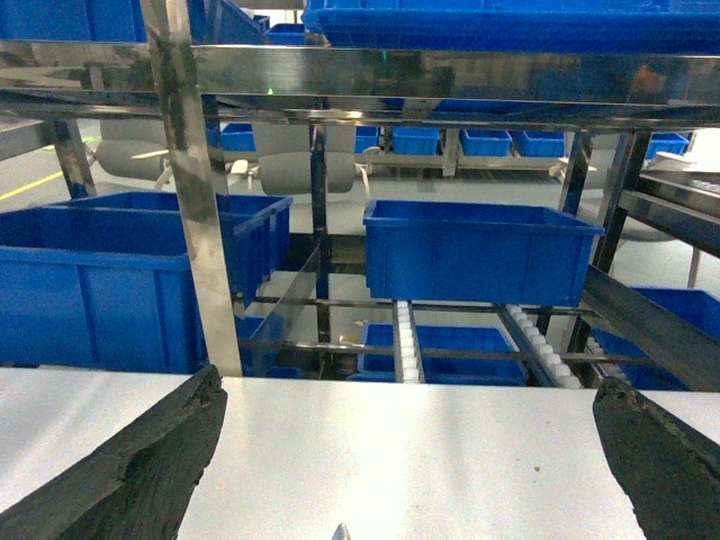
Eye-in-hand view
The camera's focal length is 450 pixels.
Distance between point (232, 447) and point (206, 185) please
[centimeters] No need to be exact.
Close to 25 centimeters.
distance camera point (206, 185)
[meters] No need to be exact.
Depth: 0.42 meters.
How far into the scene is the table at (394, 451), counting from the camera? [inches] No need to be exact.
Maybe 17 inches.
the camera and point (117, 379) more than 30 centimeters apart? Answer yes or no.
Yes
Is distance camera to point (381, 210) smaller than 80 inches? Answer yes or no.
Yes
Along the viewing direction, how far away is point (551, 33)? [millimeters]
Point (551, 33) sits about 358 millimeters away.
